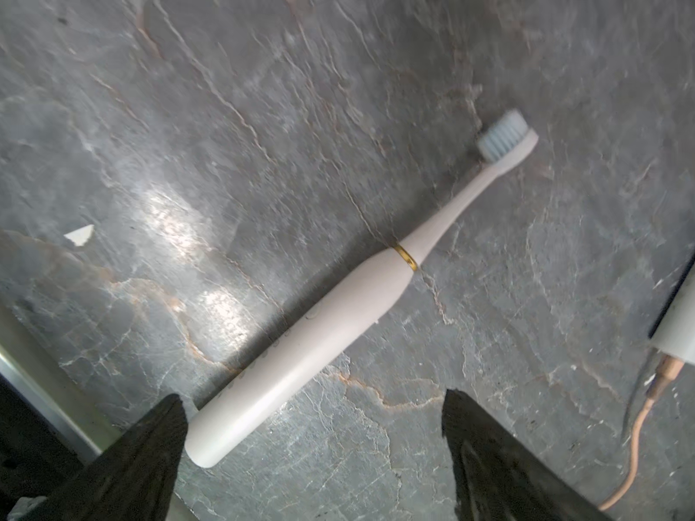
From where the fingers are now, what move reaches the white electric toothbrush at <364, 295>? Give all three directions. Measure in m. Leave out the unit. Positive means right and up and forward.
[+0.022, +0.013, +0.044]
